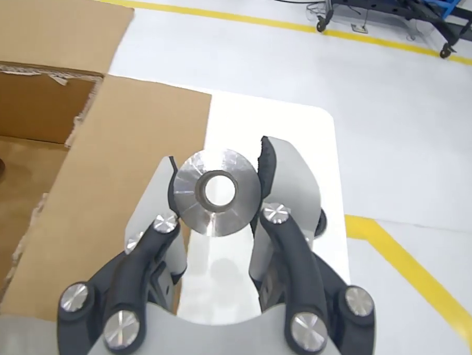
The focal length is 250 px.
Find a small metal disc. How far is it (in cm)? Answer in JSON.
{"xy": [208, 217], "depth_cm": 10.5}
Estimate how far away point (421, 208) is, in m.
1.052
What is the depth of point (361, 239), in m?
0.963
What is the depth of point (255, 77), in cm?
144.5
